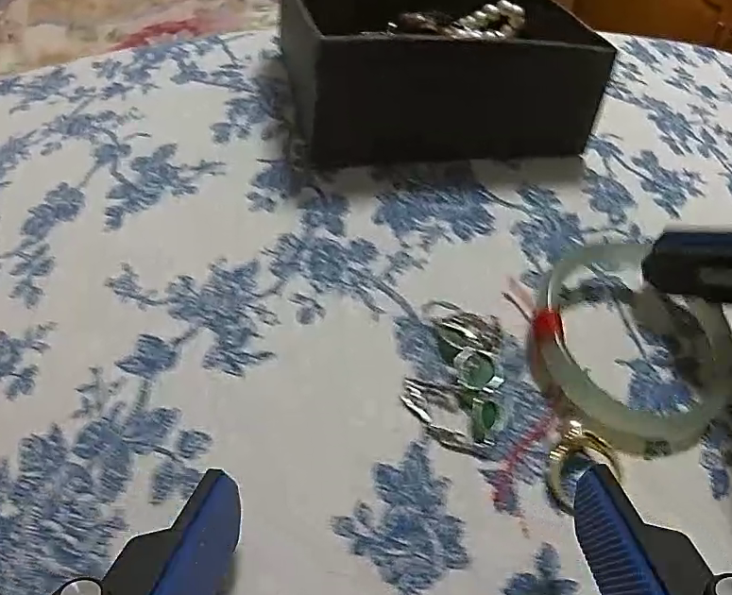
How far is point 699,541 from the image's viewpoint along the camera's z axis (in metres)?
0.130

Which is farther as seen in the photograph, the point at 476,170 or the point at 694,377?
the point at 476,170

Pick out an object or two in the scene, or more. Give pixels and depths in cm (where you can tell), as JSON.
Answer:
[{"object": "black jewelry box", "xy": [458, 82], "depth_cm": 21.2}, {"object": "chain", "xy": [468, 375]}, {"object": "bangle", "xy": [609, 413]}]

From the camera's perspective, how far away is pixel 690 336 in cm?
18.2

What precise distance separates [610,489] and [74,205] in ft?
0.689

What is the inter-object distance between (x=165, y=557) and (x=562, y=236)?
18.1 cm

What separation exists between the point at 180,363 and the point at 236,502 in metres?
0.056

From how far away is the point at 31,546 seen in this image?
0.119 m

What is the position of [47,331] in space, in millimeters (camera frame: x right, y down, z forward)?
(-103, 10, 167)

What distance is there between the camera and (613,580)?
8.9 centimetres

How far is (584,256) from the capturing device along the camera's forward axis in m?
0.202

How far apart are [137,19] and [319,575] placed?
51.04 inches

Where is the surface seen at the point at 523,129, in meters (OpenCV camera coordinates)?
(0.066, -0.072, 0.235)

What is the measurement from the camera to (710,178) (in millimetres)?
259

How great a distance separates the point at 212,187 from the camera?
8.69 inches

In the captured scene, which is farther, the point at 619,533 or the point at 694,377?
the point at 694,377

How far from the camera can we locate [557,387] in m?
0.162

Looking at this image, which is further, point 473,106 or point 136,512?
point 473,106
